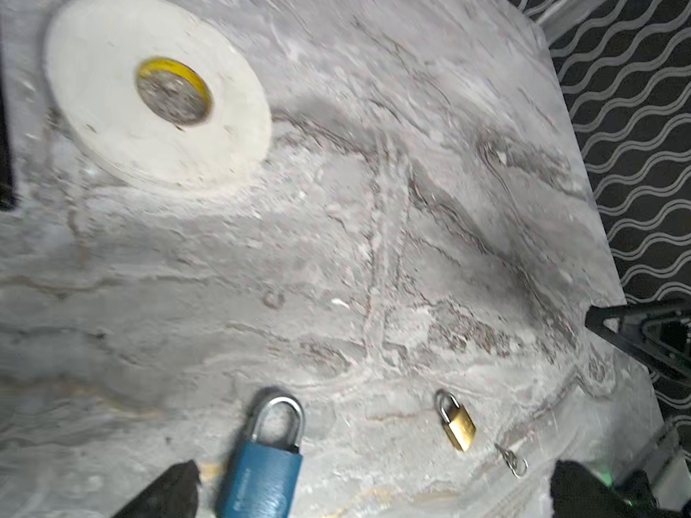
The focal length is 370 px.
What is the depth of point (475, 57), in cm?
50.9
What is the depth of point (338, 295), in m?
0.268
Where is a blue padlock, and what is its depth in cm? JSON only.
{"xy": [263, 477], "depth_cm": 19.3}
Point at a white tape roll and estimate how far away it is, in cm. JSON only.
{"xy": [113, 30], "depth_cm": 20.5}
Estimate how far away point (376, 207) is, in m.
0.315
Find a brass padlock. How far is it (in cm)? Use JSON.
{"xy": [458, 424], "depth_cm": 29.8}
